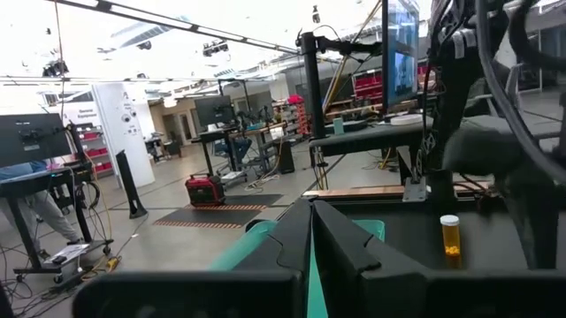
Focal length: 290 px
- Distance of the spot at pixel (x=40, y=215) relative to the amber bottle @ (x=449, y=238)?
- Approx. 3.3 m.
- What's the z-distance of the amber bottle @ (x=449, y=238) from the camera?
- Approx. 0.5 m.
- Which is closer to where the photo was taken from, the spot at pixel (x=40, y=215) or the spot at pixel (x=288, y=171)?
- The spot at pixel (x=40, y=215).
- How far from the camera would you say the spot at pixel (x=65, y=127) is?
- Approx. 2.7 m.
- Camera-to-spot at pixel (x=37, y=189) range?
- Approx. 2.5 m.
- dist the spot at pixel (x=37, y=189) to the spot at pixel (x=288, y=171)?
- Approx. 3.1 m.
